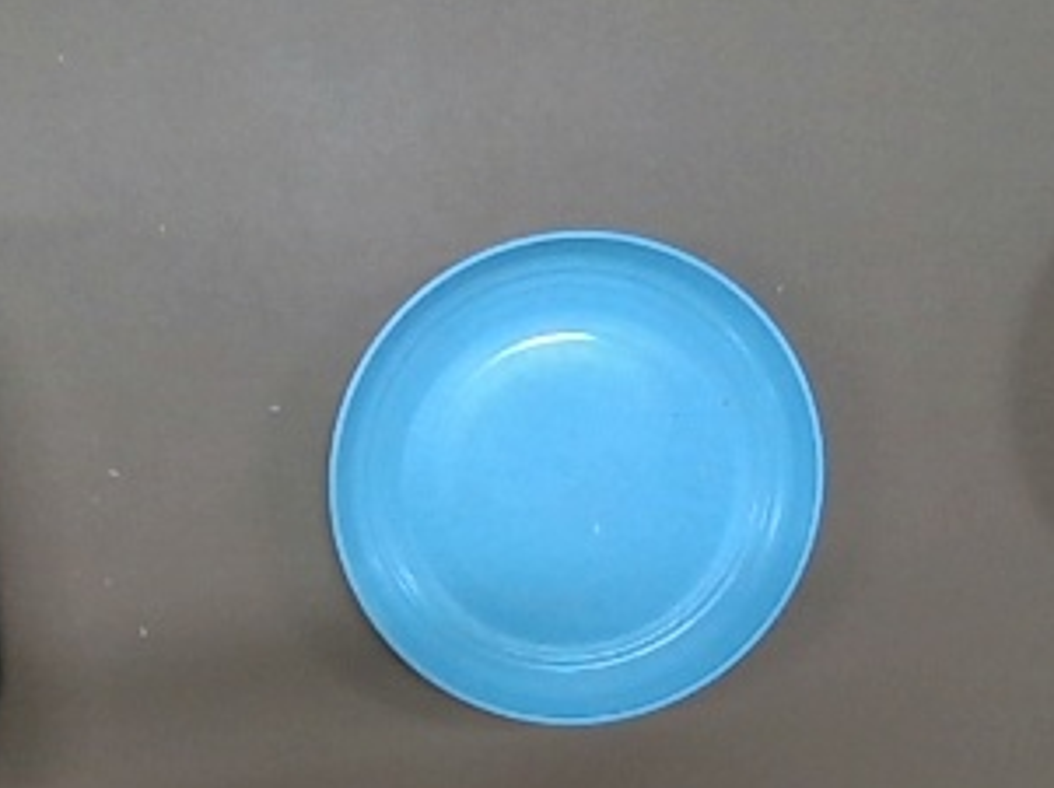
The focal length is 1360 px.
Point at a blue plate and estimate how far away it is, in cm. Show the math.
Location: (576, 453)
Edge pixels: (330, 478), (821, 478)
Size in pixels = 821 − 330 = 491 px
Actual size ≈ 19.9 cm
Depth = focal length × actual size / size in pixels = 1360 × 19.9 / 491 = 55.1 cm
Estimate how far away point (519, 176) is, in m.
0.545
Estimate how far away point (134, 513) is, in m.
0.571
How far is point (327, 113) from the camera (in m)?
0.540
